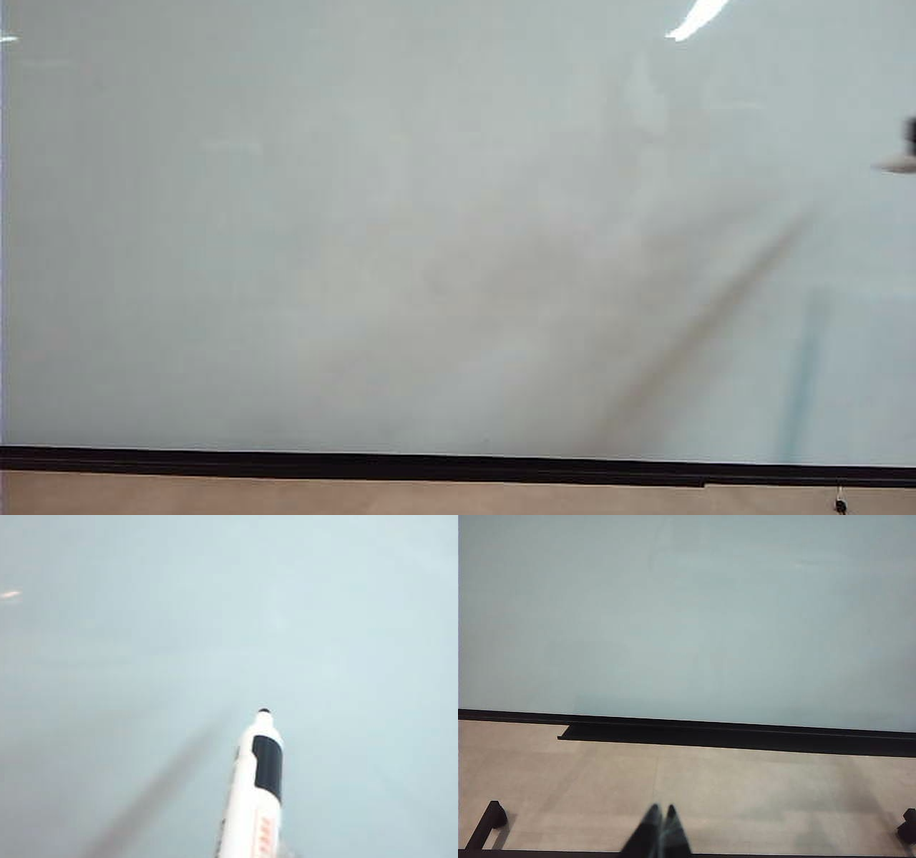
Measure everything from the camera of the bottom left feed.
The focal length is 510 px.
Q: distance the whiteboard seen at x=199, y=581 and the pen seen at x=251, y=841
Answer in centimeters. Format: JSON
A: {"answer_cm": 12.8}
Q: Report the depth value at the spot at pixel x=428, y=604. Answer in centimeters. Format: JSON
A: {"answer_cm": 20.6}
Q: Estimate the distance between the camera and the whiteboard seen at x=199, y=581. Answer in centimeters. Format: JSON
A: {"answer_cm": 21.2}
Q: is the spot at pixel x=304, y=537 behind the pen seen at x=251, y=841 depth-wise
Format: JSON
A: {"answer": true}
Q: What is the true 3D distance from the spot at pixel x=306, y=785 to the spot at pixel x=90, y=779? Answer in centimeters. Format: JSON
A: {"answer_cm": 10.2}
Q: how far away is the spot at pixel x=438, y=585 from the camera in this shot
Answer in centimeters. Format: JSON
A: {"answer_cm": 20.2}
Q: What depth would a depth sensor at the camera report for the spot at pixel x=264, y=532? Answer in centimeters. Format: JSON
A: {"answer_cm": 20.6}
